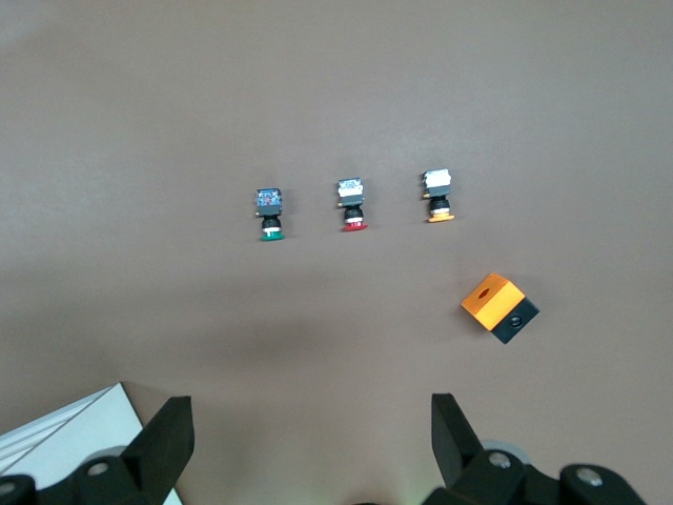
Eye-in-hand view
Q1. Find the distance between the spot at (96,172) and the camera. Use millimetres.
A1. 643

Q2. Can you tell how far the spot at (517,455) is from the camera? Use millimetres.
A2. 687

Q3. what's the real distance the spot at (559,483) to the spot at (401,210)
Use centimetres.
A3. 55.6

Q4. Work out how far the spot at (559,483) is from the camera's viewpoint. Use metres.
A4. 0.100

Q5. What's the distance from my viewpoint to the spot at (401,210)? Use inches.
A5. 25.2

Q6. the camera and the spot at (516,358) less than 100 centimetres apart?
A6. Yes

